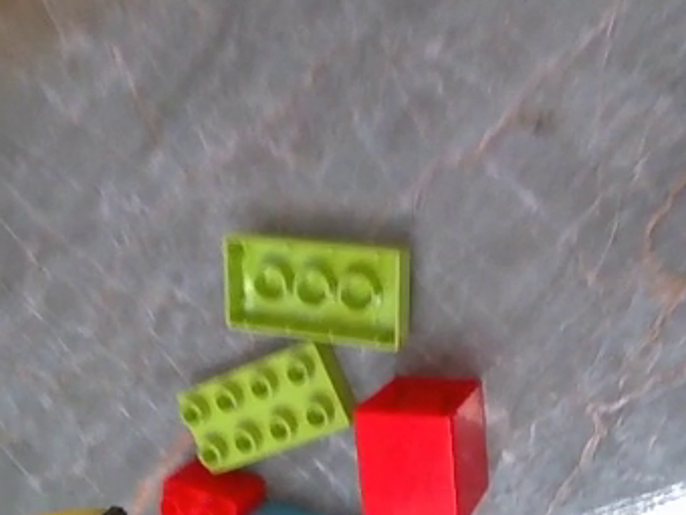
Looking at this photo, what's the depth of the lime green lego seen at (339, 293)? 10 inches
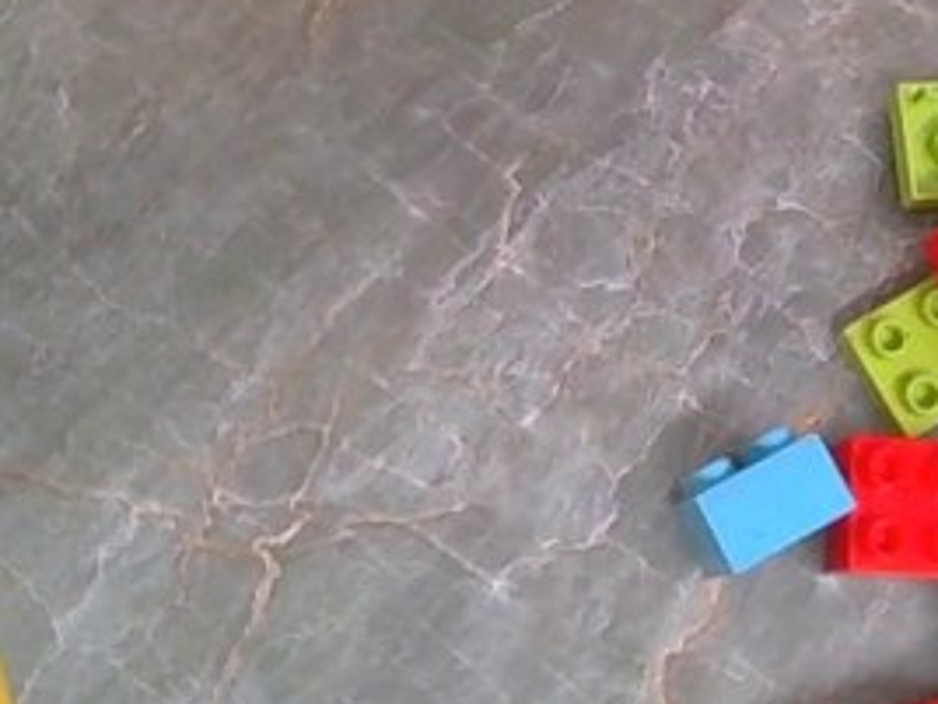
Looking at this photo, what's the depth of the light blue plastic brick seen at (750, 506)? 12 inches
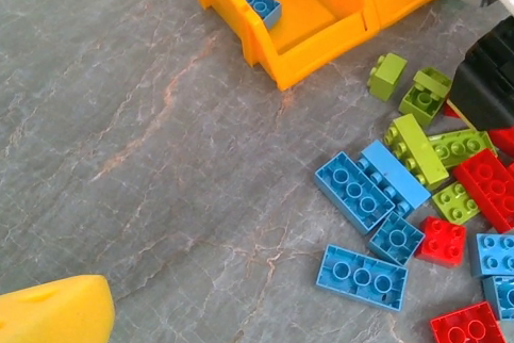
Looking at this photo, what's the depth of the blue lego seen at (397, 240)? 13 inches
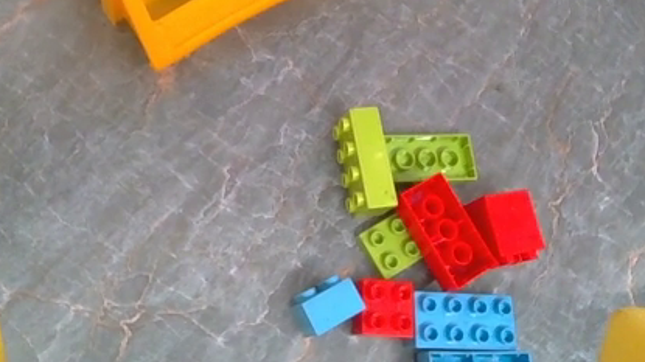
Looking at this photo, what's the depth of the light blue plastic brick seen at (449, 320)? 14 inches
